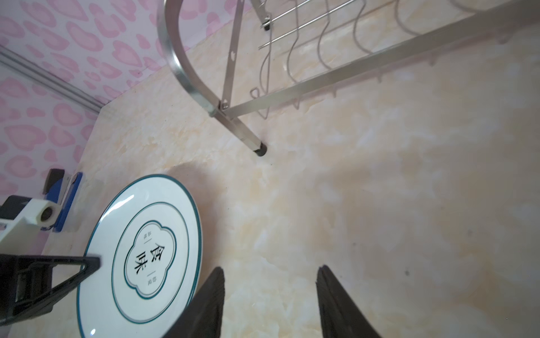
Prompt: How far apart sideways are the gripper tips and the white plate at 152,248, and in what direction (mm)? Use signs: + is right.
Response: -148

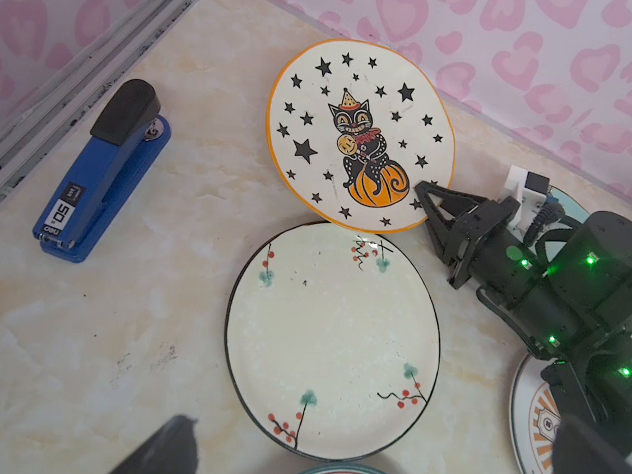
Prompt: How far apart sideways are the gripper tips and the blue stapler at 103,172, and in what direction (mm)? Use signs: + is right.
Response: -210

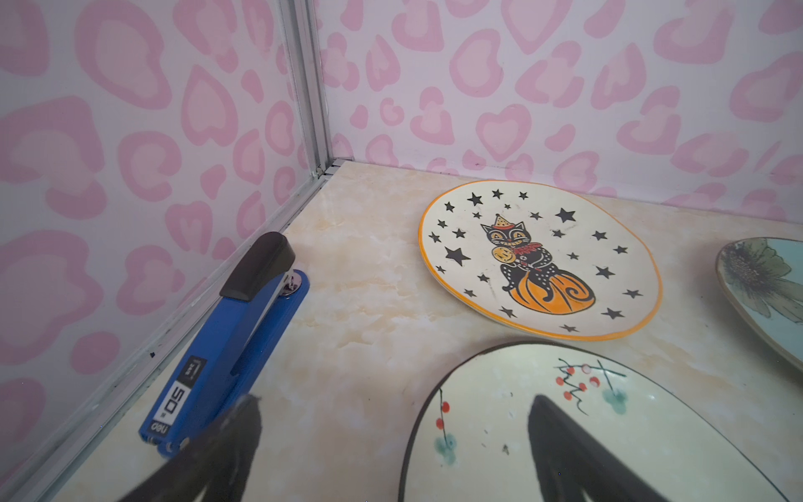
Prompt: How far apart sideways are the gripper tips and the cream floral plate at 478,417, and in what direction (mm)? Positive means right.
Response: 57

